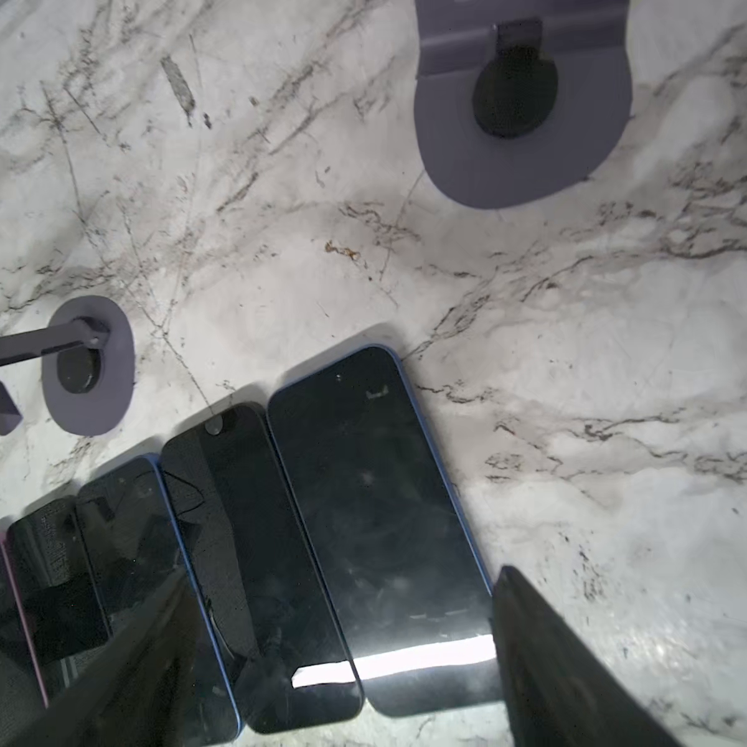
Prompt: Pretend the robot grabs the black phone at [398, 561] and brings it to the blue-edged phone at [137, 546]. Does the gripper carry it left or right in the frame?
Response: Left

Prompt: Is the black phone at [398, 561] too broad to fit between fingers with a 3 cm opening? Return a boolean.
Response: True

